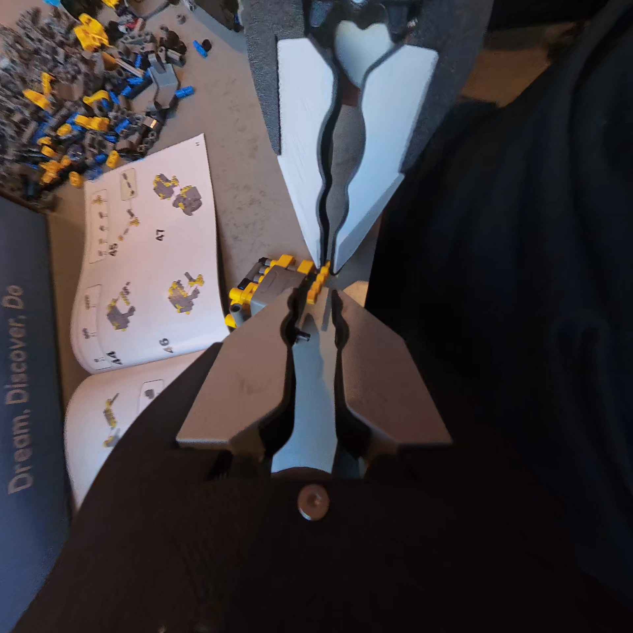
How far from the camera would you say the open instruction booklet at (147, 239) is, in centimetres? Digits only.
21.8
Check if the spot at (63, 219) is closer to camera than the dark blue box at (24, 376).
nope
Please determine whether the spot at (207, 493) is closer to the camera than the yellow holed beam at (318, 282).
yep
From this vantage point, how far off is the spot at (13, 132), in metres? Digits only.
0.267
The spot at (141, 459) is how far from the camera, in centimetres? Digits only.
6.0
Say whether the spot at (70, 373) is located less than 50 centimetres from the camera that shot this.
yep
